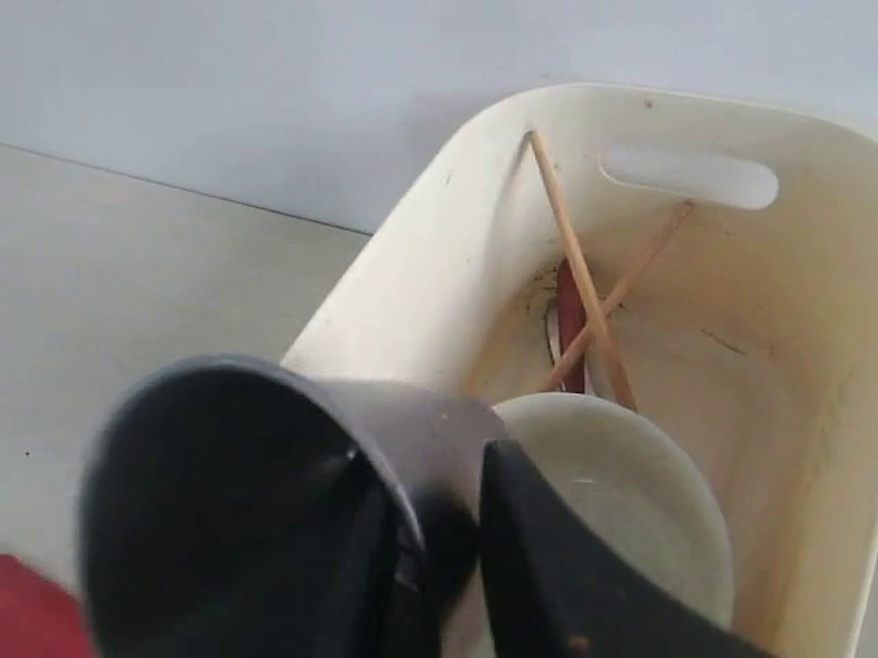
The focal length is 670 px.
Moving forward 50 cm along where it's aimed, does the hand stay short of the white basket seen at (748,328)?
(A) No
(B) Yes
(A) No
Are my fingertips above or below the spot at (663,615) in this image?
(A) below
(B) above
(B) above
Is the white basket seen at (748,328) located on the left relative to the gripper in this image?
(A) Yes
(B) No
(B) No
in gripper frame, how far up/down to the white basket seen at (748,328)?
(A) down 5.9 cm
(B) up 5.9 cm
(A) down 5.9 cm
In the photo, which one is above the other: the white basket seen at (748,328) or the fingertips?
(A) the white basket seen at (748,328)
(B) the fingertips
(A) the white basket seen at (748,328)
